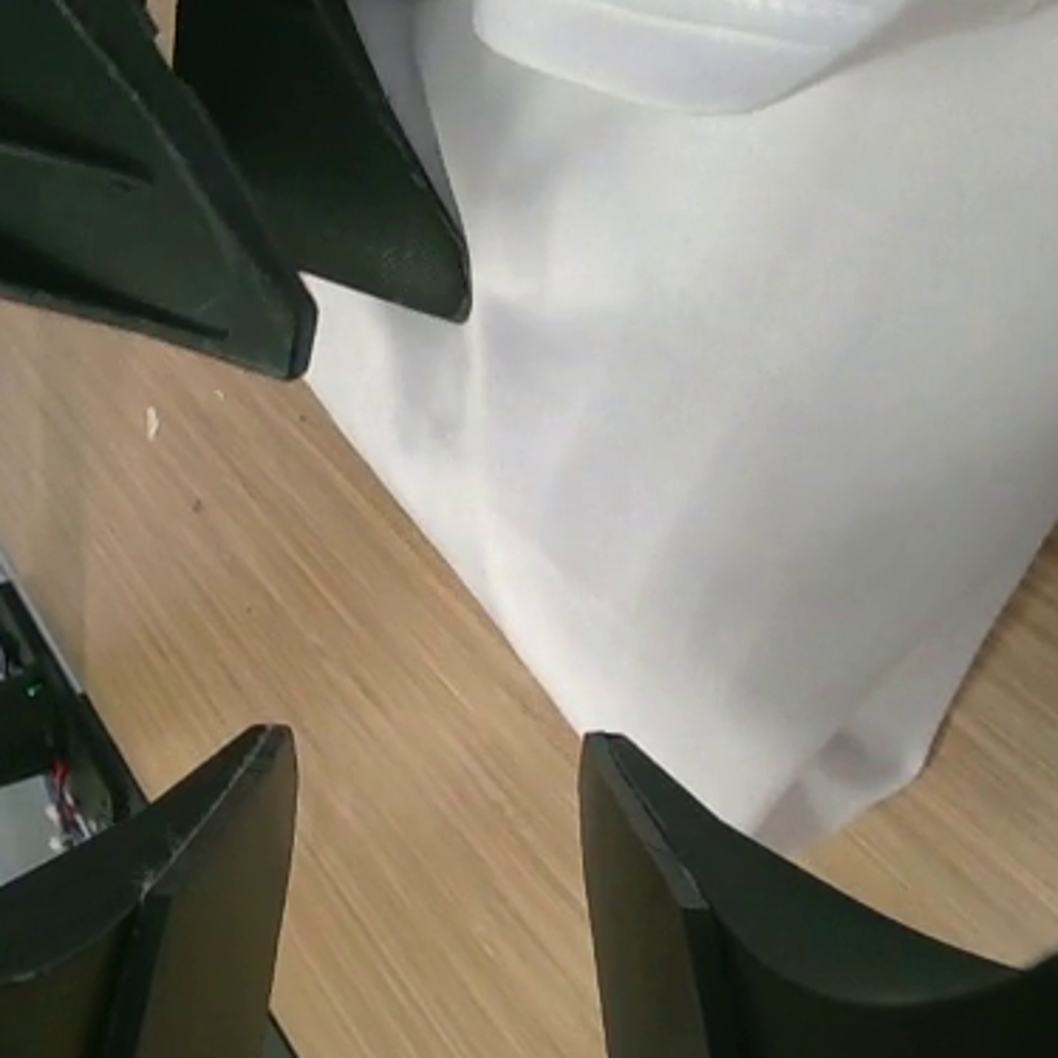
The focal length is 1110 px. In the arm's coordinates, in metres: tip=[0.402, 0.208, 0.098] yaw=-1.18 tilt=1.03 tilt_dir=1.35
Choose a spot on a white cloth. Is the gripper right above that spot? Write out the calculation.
White cloth: at (790, 371)
Going straight down, the gripper lands at: (729, 654)
Error right in the image ≈ 0.004 m
Error up in the image ≈ 0.046 m
Image right, in the arm's axes = (cos(yaw), sin(yaw)) = (cos(-1.18), sin(-1.18)) = (0.381, -0.925)
Image up, in the arm's axes = (-sin(yaw), cos(yaw)) = (0.925, 0.381)
Move = error right × image right + error up × image up = 0.004 × (0.381, -0.925) + 0.046 × (0.925, 0.381) = (0.044, 0.014) m
New position = tip + move = (0.402, 0.208) + (0.044, 0.014) = (0.446, 0.222) m
Distance to move = √(0.044² + 0.014²) = 0.046 m
Lined up (within 0.02 m)? 0.046 ≥ 0.02, so no
